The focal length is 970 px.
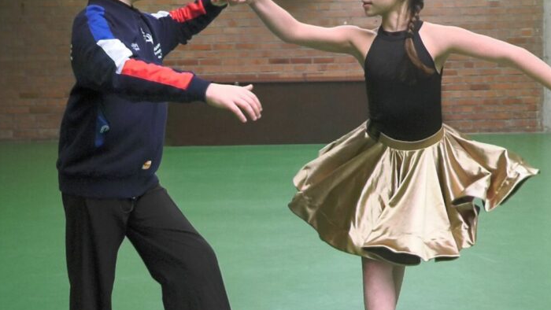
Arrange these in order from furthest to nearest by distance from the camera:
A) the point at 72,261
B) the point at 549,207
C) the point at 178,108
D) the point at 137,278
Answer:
the point at 178,108 → the point at 549,207 → the point at 137,278 → the point at 72,261

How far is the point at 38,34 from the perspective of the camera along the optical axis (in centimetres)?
1001

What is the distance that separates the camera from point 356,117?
973cm

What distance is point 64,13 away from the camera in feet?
32.7

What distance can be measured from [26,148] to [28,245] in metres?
4.44

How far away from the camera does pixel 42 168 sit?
823cm

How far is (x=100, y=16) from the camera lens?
8.51ft

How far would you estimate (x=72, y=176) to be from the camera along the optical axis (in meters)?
2.72

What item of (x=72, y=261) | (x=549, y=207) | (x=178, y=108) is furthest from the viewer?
(x=178, y=108)

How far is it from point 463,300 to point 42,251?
2.31m

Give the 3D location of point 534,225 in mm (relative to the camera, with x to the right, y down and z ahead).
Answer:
(1498, 407, 5546)

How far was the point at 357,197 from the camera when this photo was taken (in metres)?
3.08

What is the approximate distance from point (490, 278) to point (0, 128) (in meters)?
6.93

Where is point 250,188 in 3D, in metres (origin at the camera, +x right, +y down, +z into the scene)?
(-0.18, 0.24, 7.08)

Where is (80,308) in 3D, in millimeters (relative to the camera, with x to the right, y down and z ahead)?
(-548, 431, 2732)

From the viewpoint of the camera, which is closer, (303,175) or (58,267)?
(303,175)

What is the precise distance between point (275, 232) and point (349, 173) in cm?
247

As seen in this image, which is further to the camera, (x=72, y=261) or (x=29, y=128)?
(x=29, y=128)

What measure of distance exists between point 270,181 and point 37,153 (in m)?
2.84

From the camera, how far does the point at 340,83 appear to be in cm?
976

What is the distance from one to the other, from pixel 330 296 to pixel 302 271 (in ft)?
1.49

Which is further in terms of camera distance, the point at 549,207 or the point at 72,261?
the point at 549,207

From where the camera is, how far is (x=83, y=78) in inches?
100
